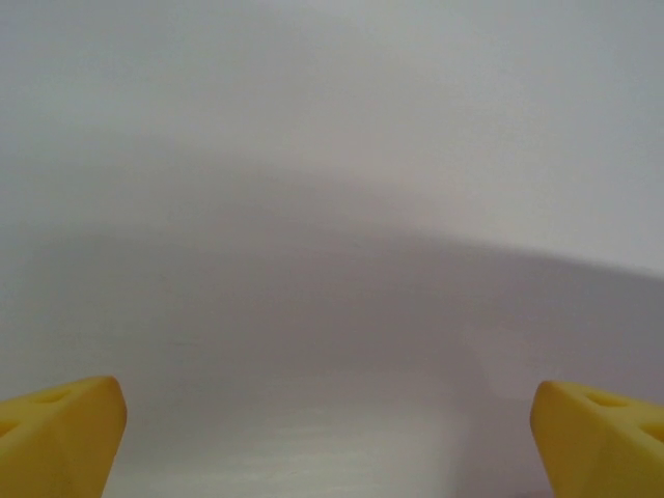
Determine whether the spot at (26, 141) or the spot at (244, 113) is closer to the camera.

The spot at (26, 141)

Tell me the distance between the spot at (79, 279) and the spot at (421, 57). Measure in inches.

7.1 in

Camera-to-spot at (421, 57) range? Measure in inches.

7.9 in

